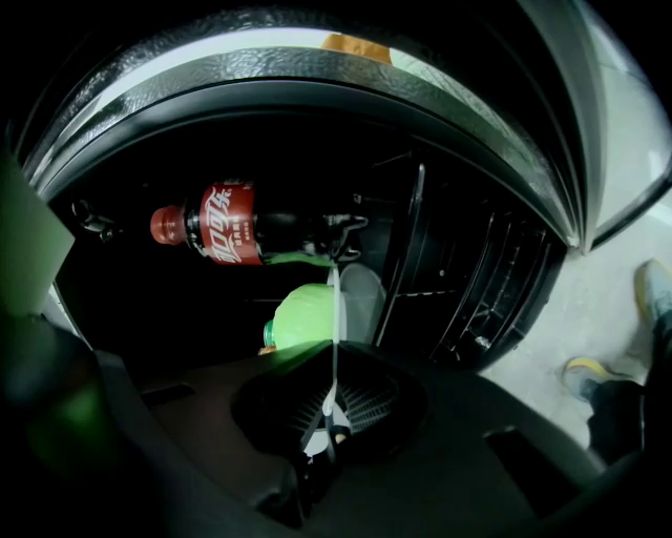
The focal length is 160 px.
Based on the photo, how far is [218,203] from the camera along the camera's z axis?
3.19 inches

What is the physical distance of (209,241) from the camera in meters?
0.085

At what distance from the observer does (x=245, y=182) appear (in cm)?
9.0

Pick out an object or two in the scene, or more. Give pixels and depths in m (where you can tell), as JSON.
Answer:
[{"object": "plate", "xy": [336, 305]}, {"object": "red cola bottle", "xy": [226, 234], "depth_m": 0.086}]

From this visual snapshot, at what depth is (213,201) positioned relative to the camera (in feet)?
0.263
